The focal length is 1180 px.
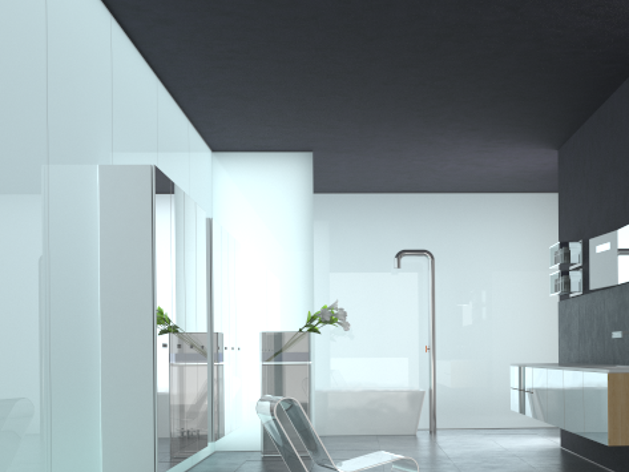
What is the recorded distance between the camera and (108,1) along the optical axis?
29.4ft

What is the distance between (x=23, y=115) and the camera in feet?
22.2

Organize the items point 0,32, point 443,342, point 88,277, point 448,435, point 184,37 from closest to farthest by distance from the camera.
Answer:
point 0,32
point 88,277
point 184,37
point 448,435
point 443,342

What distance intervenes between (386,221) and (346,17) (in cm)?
975

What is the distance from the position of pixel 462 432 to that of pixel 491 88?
24.7ft

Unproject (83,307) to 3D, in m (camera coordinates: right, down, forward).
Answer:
(-1.53, 0.49, 8.02)

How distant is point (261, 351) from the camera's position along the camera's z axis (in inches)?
556

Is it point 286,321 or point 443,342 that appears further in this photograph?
point 443,342

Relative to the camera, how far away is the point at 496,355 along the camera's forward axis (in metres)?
18.6

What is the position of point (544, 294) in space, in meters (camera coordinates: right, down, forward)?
(3.68, 0.92, 18.65)

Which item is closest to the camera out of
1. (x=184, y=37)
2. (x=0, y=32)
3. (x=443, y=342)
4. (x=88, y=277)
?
(x=0, y=32)

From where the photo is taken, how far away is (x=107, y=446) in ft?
27.6

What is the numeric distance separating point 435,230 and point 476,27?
9521mm

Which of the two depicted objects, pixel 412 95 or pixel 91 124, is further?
pixel 412 95

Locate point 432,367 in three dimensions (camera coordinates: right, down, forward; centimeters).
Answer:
(180, 200, 1784)

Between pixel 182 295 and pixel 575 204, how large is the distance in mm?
5812

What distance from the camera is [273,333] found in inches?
556

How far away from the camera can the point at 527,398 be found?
1247 cm

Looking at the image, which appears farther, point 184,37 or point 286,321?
point 286,321

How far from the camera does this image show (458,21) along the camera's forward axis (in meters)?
9.31

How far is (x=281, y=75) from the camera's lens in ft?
36.5

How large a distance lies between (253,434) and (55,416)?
7.76m

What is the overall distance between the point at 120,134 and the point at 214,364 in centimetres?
313
